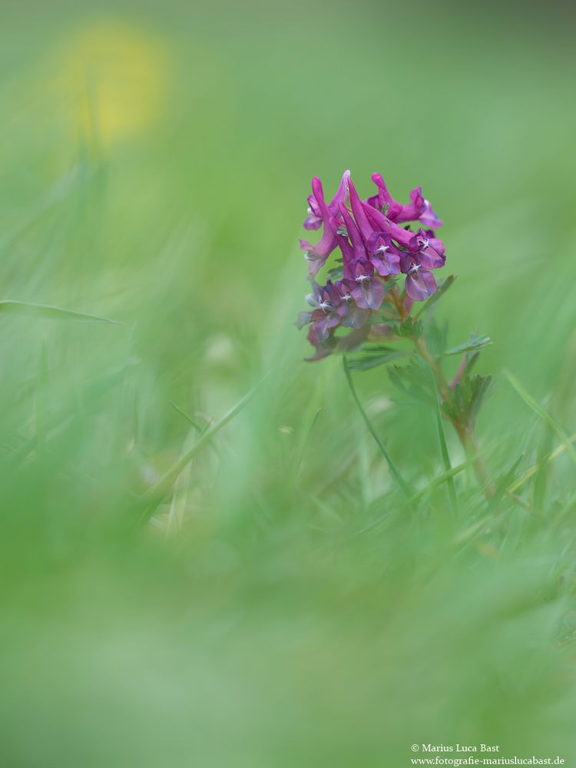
<question>What's the depth to the green leaf seen at (375, 357)?</question>
<answer>Roughly 12.4 inches.</answer>
